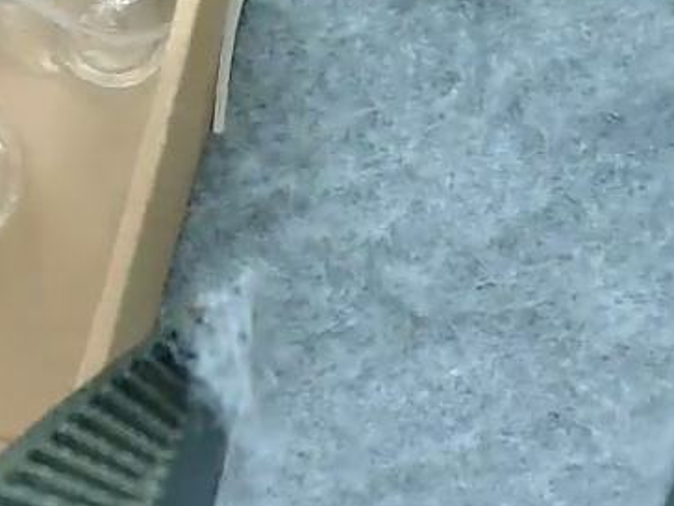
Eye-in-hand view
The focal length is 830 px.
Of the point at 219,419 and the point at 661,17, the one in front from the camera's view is the point at 219,419.
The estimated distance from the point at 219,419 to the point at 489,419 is 0.126 meters.
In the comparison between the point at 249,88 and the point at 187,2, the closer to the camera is the point at 187,2.
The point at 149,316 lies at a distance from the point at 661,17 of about 0.152 meters.
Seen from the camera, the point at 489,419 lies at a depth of 0.226 meters.
